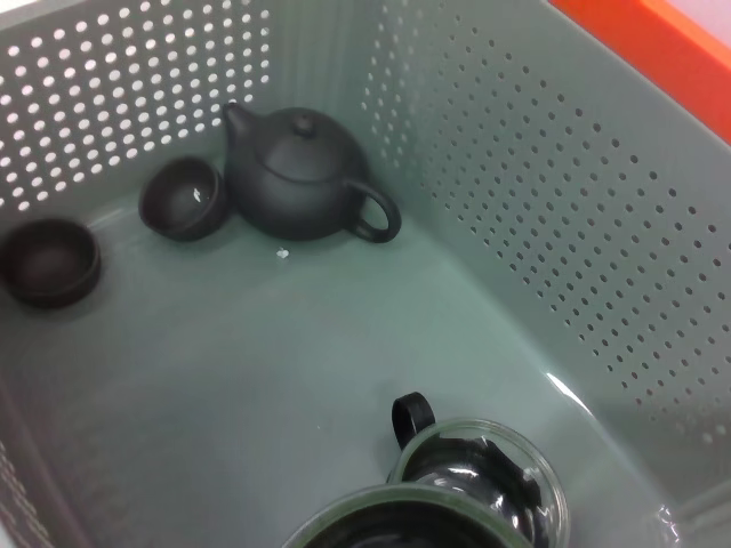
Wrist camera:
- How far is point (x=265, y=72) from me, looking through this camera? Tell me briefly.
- Approximately 39.3 cm.
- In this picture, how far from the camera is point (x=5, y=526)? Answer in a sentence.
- It's about 22.0 cm away.
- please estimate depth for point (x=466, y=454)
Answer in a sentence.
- The depth is 33.9 cm.
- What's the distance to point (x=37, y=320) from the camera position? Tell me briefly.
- Depth: 36.3 cm.
